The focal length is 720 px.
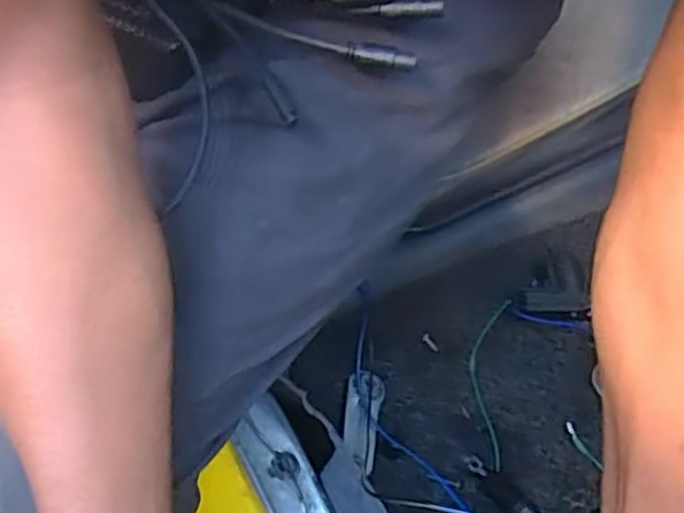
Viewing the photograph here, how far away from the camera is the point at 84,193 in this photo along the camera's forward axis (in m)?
0.26

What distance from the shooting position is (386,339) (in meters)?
0.69

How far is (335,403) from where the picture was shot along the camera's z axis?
25.66 inches

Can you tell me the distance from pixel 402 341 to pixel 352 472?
0.18 m

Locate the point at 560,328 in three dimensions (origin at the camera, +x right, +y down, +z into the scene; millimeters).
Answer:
(195, 68, 692)

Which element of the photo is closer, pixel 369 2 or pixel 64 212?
pixel 64 212

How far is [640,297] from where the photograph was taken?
0.36 meters

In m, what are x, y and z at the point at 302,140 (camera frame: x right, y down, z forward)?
(-0.021, -0.057, 0.367)

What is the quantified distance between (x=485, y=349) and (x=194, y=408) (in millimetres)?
396

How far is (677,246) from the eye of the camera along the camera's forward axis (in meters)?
0.35

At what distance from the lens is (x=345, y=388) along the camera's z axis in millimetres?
653

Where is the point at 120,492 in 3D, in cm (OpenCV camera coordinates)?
(-8.9, 9.5, 27.2)

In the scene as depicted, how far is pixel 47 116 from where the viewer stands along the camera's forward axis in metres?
0.26

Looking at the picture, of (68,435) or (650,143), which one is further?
(650,143)

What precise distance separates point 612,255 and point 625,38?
0.657 ft

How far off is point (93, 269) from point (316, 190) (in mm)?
134

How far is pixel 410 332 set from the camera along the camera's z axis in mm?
689

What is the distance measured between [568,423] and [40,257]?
0.52 metres

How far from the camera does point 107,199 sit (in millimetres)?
269

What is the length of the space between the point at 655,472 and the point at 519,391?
31.9 centimetres
